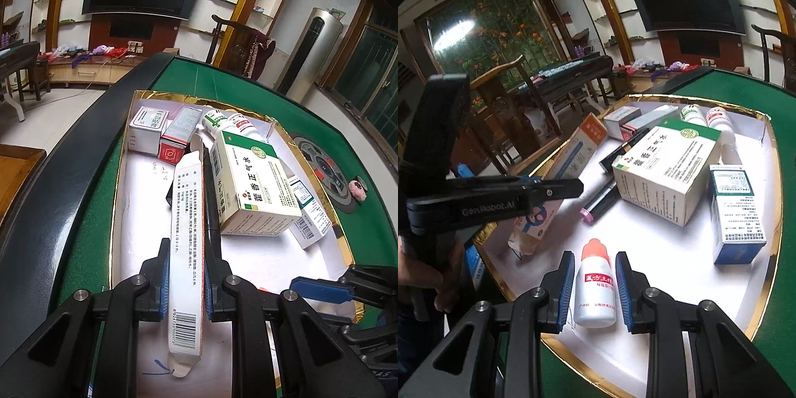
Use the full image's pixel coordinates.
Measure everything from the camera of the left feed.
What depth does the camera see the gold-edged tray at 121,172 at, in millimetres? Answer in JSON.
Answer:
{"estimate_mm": 141}
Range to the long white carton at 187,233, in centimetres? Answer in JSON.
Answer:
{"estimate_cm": 10.0}
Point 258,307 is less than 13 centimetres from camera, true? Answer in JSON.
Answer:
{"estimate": true}
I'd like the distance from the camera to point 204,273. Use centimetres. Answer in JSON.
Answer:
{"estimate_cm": 9.1}
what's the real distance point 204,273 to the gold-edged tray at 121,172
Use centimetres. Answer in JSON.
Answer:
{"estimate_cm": 10.1}
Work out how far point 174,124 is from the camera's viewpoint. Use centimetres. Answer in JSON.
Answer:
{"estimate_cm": 20.1}
